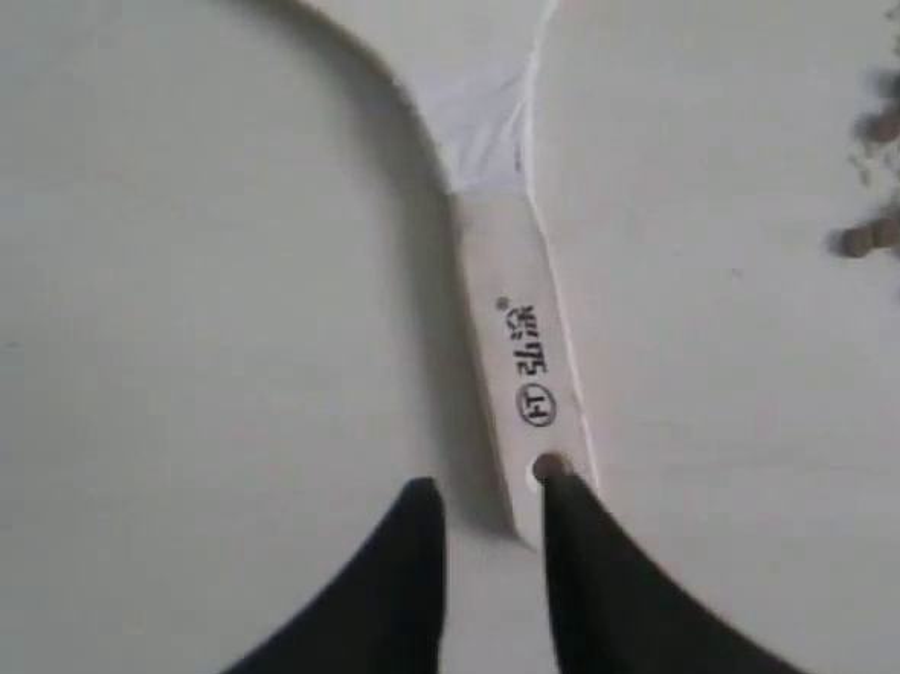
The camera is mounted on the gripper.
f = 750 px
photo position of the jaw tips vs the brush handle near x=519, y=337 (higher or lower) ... lower
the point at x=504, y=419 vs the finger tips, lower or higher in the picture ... higher
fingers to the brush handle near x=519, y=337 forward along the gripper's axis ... 7.9 cm
